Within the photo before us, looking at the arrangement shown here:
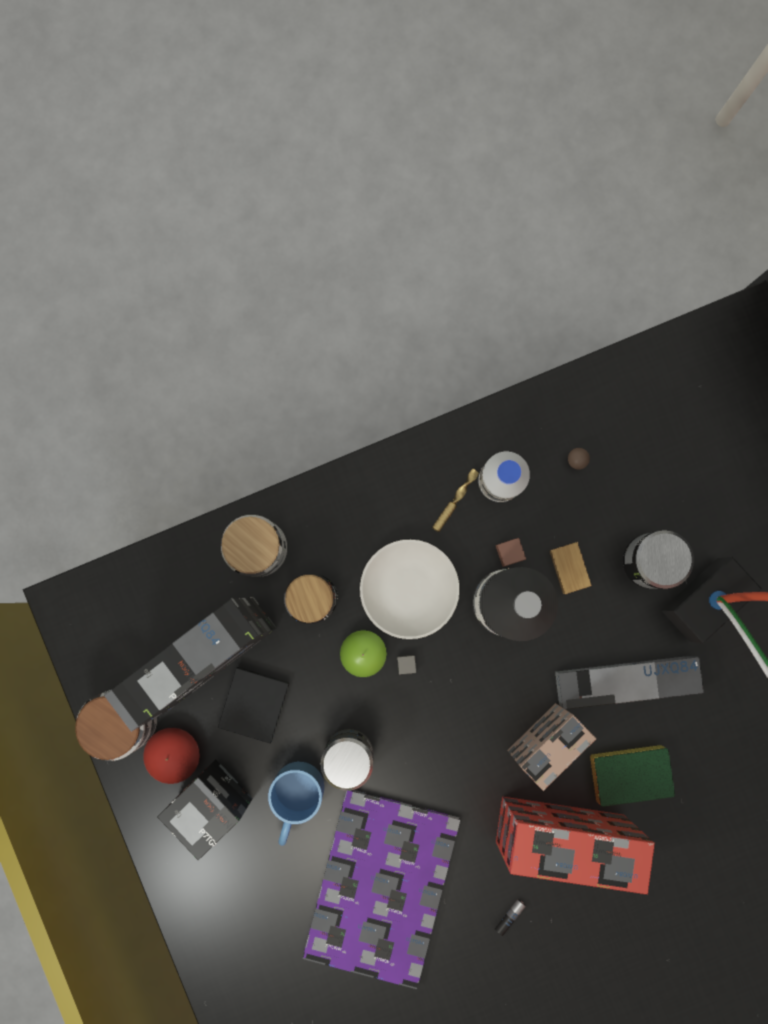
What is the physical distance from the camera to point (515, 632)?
5.493ft

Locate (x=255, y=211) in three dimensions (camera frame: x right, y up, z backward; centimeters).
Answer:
(-24.2, 56.6, -268.4)

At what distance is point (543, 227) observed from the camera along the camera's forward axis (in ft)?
8.80

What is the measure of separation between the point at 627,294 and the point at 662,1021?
52.79 inches

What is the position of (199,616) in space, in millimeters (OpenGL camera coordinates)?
(-249, -141, -1924)

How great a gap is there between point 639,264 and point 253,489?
2.753ft

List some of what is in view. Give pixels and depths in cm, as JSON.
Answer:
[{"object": "bowl", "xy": [409, 589], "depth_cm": 192.3}, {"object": "box", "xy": [574, 845], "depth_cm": 169.4}]

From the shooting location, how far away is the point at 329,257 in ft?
8.79

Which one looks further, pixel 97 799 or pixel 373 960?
pixel 97 799

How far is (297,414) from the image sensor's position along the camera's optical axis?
8.736 feet

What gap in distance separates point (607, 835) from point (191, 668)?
0.53 metres

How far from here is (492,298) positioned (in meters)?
2.68

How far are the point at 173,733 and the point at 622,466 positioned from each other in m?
0.70

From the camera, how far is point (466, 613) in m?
1.93

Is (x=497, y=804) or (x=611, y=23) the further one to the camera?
(x=611, y=23)

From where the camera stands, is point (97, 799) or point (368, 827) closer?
point (368, 827)

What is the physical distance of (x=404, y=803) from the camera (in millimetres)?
1910

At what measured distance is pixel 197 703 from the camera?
1918 mm
